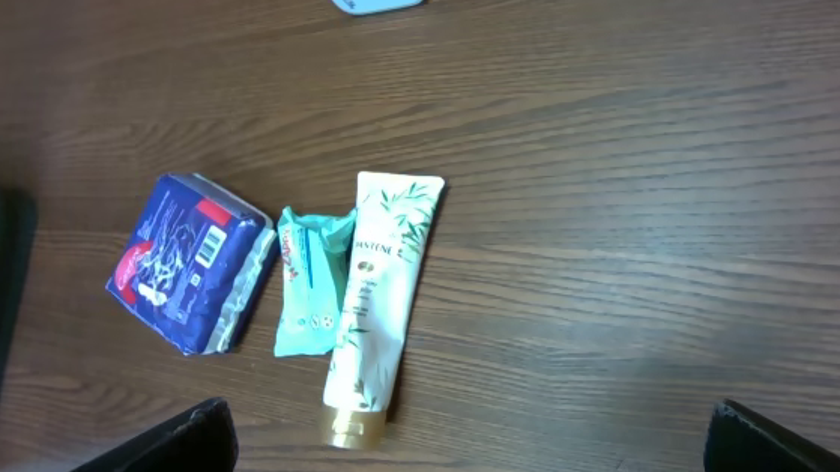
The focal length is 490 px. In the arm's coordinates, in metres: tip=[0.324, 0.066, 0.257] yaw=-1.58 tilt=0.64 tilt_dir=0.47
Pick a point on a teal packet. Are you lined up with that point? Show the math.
Teal packet: pixel (313, 235)
Going straight down, the gripper lands at: (591, 343)
Offset right in the picture ≈ -0.216 m
Offset up in the picture ≈ 0.083 m
Picture right, in the arm's axes = (cos(yaw), sin(yaw)) = (cos(-1.58), sin(-1.58)) = (-0.009, -1.000)
Picture up, in the arm's axes = (-sin(yaw), cos(yaw)) = (1.000, -0.009)
Move = offset right × picture right + offset up × picture up = -0.216 × (-0.009, -1.000) + 0.083 × (1.000, -0.009) = (0.085, 0.215) m
Goal = tip + move = (0.324, 0.066) + (0.085, 0.215) = (0.409, 0.281) m
Distance to move = √(0.085² + 0.215²) = 0.231 m
Lined up (within 0.02 m)? 0.231 ≥ 0.02, so no
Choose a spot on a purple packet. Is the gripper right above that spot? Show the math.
Purple packet: pixel (196, 262)
Going straight down, the gripper lands at: (591, 343)
Offset right in the picture ≈ -0.316 m
Offset up in the picture ≈ 0.061 m
Picture right, in the arm's axes = (cos(yaw), sin(yaw)) = (cos(-1.58), sin(-1.58)) = (-0.009, -1.000)
Picture up, in the arm's axes = (-sin(yaw), cos(yaw)) = (1.000, -0.009)
Move = offset right × picture right + offset up × picture up = -0.316 × (-0.009, -1.000) + 0.061 × (1.000, -0.009) = (0.064, 0.315) m
Goal = tip + move = (0.324, 0.066) + (0.064, 0.315) = (0.388, 0.381) m
Distance to move = √(0.064² + 0.315²) = 0.321 m
Lined up (within 0.02 m)? 0.321 ≥ 0.02, so no
